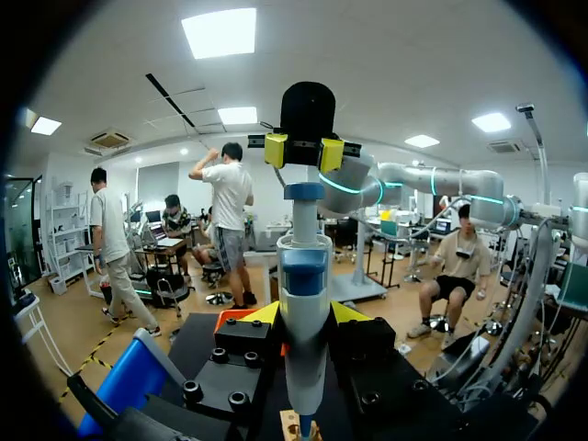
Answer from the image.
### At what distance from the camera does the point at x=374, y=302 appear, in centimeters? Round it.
It's 218 cm away.

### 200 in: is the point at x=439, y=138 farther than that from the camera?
No

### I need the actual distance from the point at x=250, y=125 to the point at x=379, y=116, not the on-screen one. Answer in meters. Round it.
My estimate is 2.29 m.

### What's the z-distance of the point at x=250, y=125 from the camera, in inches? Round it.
124 in or so.

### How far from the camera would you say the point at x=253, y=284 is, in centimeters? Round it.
Its depth is about 278 cm.

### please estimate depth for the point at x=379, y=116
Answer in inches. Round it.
104 in, roughly.

